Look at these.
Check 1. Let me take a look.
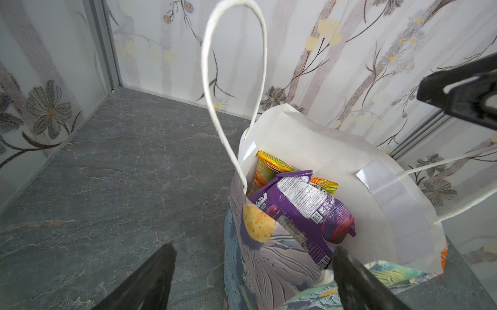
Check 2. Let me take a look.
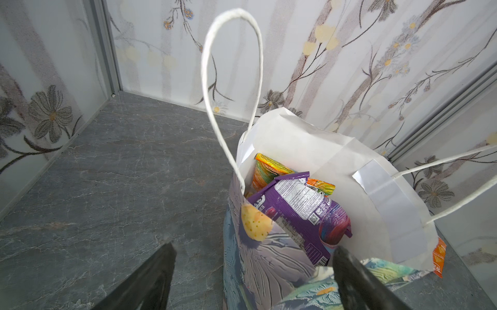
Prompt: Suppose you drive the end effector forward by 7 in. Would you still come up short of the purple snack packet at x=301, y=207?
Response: No.

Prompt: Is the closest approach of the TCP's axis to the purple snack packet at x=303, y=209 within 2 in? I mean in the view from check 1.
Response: No.

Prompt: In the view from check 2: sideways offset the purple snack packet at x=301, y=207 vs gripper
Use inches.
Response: Something like 2.7 in to the right.

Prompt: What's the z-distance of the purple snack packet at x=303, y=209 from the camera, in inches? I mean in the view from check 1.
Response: That's 9.5 in.

